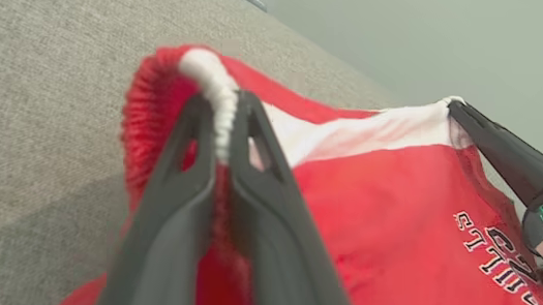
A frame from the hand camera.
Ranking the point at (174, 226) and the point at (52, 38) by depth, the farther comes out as the point at (52, 38).
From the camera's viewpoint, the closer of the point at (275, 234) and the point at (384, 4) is the point at (275, 234).
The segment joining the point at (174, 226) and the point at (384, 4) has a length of 685 mm.
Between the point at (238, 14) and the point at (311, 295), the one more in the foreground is the point at (311, 295).
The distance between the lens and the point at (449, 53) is 773 mm.
